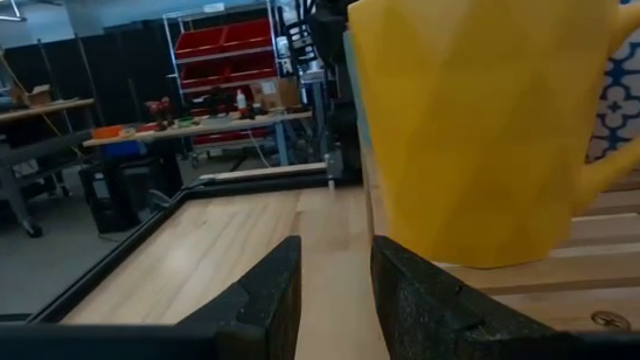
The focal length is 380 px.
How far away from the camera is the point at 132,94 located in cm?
472.3

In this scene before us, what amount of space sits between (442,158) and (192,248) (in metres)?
0.519

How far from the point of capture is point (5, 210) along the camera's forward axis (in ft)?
13.815

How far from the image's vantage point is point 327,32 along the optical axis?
50.3 cm

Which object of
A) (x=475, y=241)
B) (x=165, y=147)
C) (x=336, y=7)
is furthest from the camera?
(x=165, y=147)

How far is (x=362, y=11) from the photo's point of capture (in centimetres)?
13.2

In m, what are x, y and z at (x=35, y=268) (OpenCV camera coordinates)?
(-2.395, 0.742, 3.062)

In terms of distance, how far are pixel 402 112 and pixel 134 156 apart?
394.5 cm

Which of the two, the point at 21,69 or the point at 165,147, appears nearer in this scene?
the point at 165,147

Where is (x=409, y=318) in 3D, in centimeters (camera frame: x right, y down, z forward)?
(1.8, 2.8, 7.7)

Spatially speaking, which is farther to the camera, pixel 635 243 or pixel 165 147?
pixel 165 147

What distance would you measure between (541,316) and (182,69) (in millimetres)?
5400

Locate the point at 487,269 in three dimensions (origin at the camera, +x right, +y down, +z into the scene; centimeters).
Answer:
(6.3, 3.4, 14.4)

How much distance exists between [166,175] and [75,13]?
3154mm

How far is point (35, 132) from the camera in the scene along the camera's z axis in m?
4.241

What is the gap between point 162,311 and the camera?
418 millimetres

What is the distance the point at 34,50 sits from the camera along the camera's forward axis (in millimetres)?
4729

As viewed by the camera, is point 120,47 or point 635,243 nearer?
point 635,243

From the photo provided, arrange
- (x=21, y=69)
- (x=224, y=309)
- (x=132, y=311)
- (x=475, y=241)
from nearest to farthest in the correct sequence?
(x=224, y=309) < (x=475, y=241) < (x=132, y=311) < (x=21, y=69)

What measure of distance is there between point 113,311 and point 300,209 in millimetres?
342

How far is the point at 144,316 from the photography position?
1.361 feet

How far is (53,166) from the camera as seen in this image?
14.297ft

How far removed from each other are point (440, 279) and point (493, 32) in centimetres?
7.5
